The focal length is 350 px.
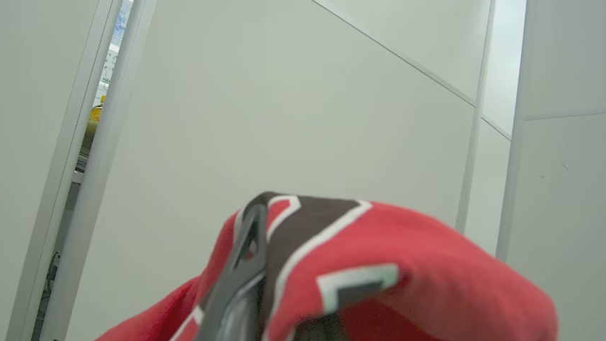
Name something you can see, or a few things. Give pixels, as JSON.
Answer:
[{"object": "numbered garment", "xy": [426, 314]}]

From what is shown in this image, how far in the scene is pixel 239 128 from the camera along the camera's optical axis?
67.5cm

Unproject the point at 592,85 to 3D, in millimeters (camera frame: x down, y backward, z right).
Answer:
(-212, -918, 719)

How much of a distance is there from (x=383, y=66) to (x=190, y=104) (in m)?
0.531

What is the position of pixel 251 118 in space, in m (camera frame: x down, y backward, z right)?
(-0.101, -0.687, -0.102)

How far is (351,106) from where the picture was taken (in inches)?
33.82

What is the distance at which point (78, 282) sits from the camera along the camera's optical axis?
0.505 meters

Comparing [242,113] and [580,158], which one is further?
[580,158]

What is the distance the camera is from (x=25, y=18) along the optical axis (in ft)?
1.519

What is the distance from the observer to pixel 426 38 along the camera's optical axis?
0.990 meters

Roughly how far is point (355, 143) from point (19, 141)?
2.203ft

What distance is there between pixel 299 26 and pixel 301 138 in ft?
0.756

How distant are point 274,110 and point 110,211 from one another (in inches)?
14.25

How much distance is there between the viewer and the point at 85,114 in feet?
1.685

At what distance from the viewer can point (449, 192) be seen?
1.174m

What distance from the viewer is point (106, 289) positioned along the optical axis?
53.0cm

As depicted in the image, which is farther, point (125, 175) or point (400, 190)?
point (400, 190)

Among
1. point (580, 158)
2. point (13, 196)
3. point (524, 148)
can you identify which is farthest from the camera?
point (524, 148)
